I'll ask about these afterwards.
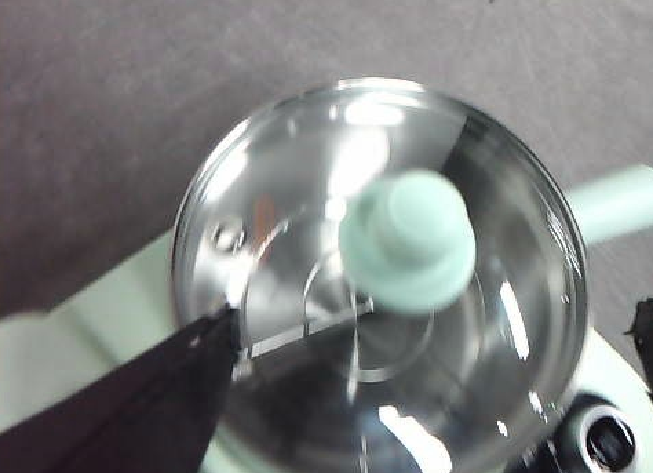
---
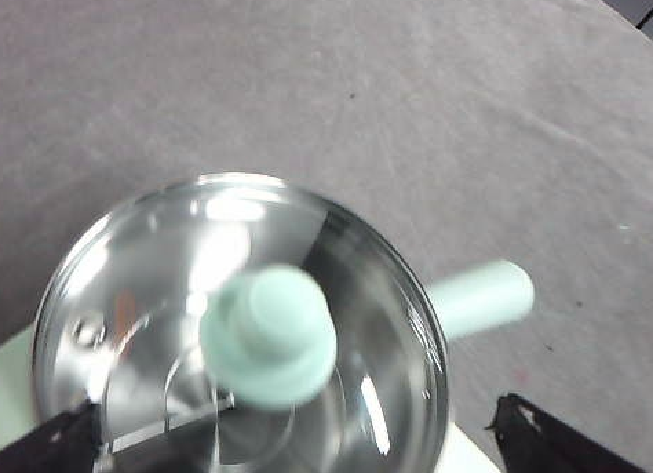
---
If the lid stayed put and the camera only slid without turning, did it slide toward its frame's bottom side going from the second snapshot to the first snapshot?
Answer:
Yes.
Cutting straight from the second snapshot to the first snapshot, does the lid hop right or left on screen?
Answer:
Right.
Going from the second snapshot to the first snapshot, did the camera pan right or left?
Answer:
Left.
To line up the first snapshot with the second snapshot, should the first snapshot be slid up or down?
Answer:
Down.
